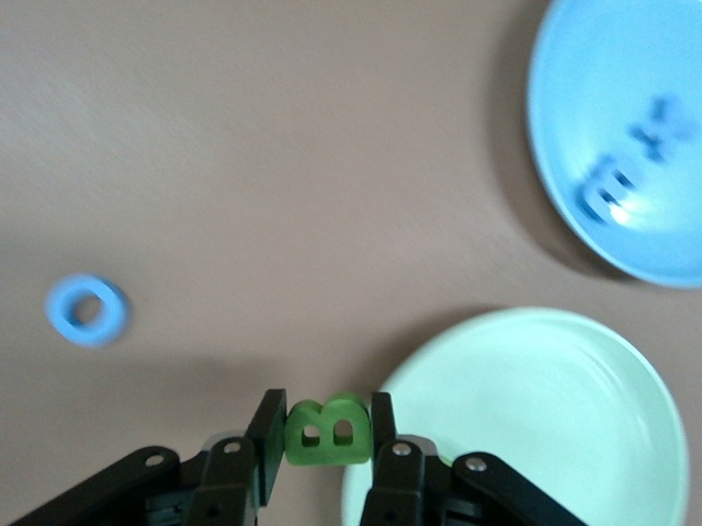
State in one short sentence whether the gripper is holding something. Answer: Yes, the gripper is holding something between its fingers.
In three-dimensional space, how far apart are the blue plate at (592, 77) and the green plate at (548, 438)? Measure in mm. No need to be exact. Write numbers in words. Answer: two hundred eleven millimetres
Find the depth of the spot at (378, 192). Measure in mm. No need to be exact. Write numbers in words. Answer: two hundred thirty-three millimetres
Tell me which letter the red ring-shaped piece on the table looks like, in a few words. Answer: It's blue, and looks like an O.
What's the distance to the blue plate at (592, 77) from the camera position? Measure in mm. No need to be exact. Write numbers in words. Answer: two hundred forty millimetres
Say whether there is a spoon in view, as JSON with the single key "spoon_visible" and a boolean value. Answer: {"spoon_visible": false}
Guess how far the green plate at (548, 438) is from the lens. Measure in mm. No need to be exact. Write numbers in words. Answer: two hundred forty-eight millimetres
